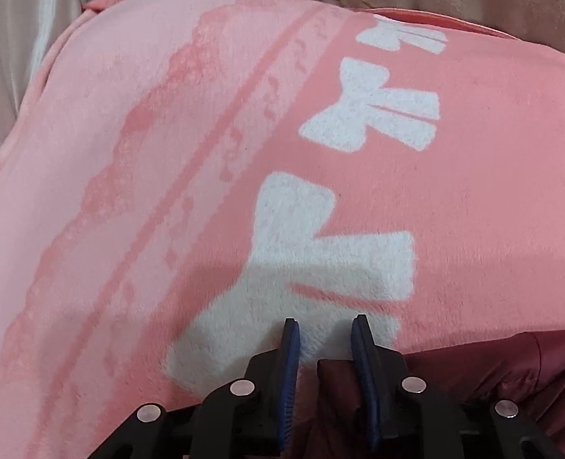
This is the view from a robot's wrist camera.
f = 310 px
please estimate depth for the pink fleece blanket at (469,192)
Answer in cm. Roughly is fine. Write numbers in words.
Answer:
Sixteen centimetres.
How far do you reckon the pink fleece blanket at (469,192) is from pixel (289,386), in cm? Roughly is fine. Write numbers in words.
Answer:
Fifteen centimetres.
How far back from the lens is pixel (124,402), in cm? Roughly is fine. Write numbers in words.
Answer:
Eleven centimetres.
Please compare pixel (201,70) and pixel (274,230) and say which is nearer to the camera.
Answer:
Pixel (274,230).
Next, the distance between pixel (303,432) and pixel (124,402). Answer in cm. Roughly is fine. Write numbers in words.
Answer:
Eight centimetres.
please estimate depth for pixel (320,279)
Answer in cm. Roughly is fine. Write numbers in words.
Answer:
Thirteen centimetres.
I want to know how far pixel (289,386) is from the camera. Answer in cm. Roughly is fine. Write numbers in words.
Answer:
Eight centimetres.
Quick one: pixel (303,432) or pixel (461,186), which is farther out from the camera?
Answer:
Pixel (461,186).
